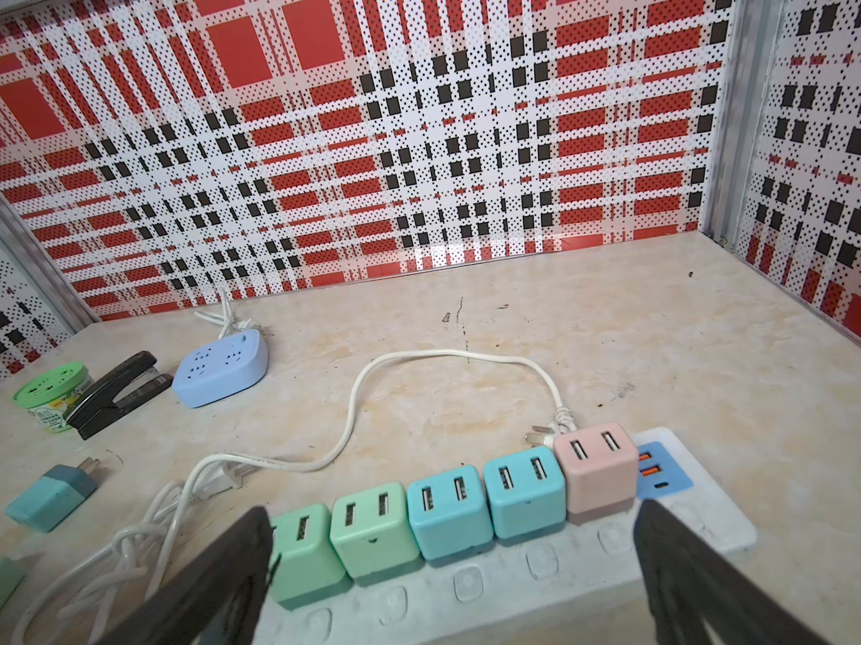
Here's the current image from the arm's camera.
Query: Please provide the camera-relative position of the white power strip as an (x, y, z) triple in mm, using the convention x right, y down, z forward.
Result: (63, 127, 193)
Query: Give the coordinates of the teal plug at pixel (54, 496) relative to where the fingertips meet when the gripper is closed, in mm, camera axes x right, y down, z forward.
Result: (-347, 96, 229)
